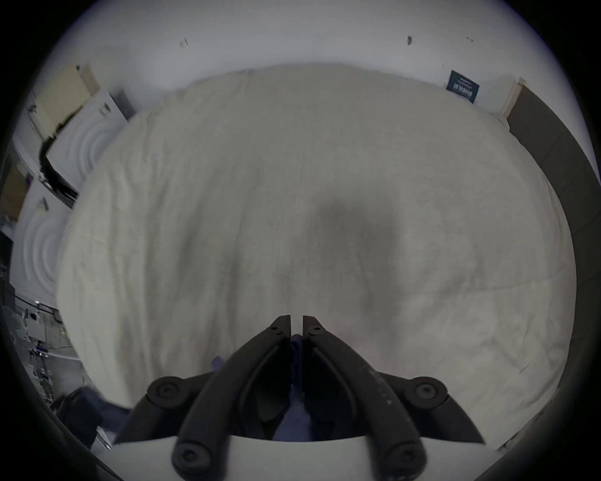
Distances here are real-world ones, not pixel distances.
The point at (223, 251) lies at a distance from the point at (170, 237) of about 9 cm.
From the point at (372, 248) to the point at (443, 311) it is 11 cm.
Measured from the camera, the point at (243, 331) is 15 cm away.
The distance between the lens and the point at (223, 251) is 18 cm.
